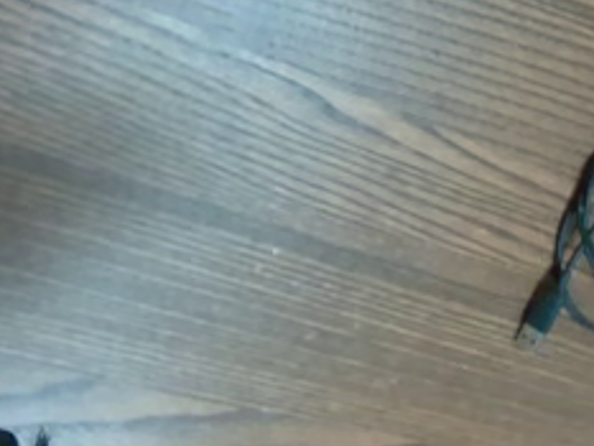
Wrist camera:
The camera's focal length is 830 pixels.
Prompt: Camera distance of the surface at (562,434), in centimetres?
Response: Approximately 48 cm.

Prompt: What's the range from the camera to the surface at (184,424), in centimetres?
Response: The depth is 41 cm.

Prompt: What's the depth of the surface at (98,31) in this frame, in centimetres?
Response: I'd say 37 cm.

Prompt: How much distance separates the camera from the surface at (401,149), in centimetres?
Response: The depth is 41 cm.

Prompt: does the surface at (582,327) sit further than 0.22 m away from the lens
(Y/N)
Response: Y

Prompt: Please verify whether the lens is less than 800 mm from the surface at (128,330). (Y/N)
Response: Y

